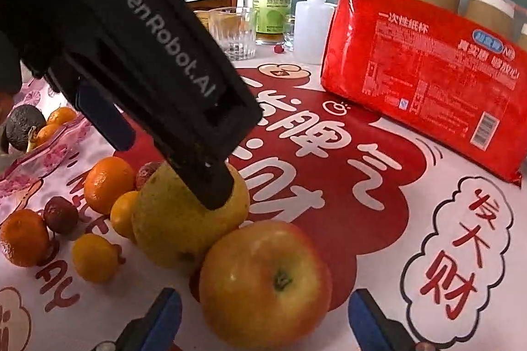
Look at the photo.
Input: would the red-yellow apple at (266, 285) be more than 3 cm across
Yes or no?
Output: yes
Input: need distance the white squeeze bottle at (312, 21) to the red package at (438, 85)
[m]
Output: ~0.236 m
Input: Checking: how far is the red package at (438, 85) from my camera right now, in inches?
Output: ~9.4 in
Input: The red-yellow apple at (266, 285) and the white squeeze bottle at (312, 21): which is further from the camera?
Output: the white squeeze bottle
